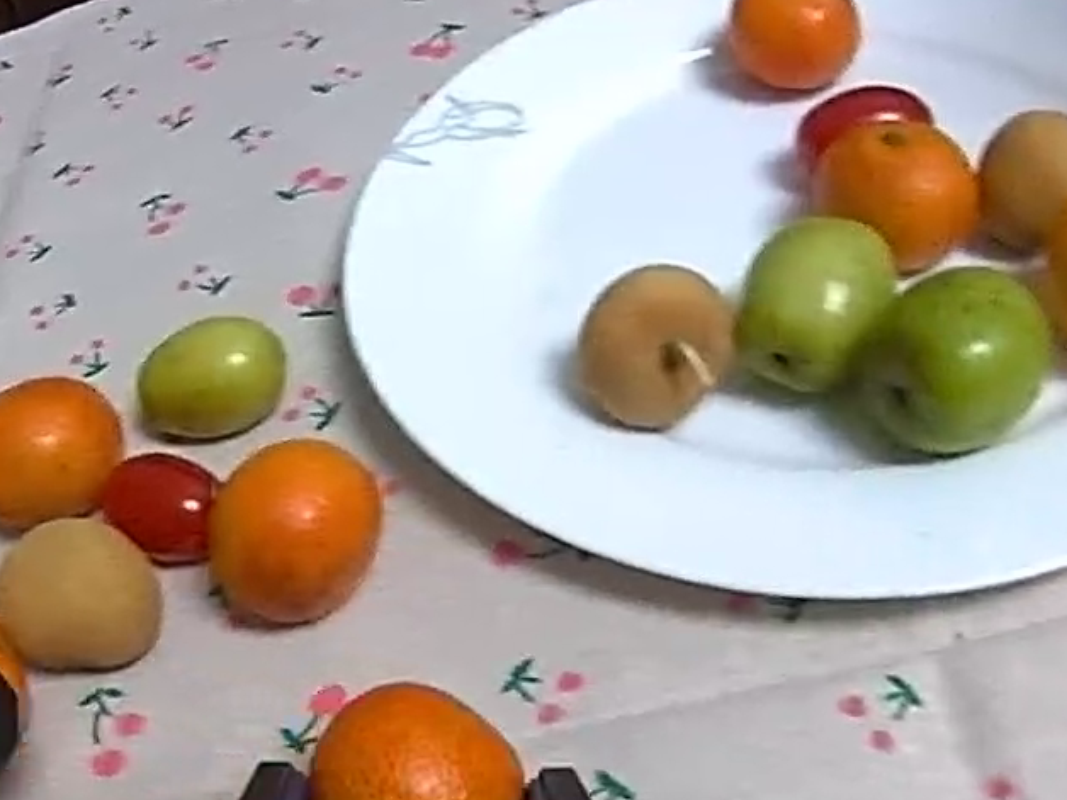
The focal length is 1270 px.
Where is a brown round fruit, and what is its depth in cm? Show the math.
Location: (658, 342)
Edge pixels: (593, 401), (714, 287)
Size in pixels = √((714 - 593)² + (401 - 287)²) = 166 px
True size ≈ 2.9 cm
Depth = focal length × true size / size in pixels = 1270 × 2.9 / 166 = 22.2 cm
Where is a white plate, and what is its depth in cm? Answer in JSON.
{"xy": [600, 141], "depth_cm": 28.9}
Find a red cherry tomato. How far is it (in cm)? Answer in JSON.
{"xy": [874, 104], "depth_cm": 24.6}
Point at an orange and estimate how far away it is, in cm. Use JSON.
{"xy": [412, 770], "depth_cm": 14.1}
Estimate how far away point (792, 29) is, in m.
0.268
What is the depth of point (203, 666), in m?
0.224
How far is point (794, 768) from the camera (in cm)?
17.7
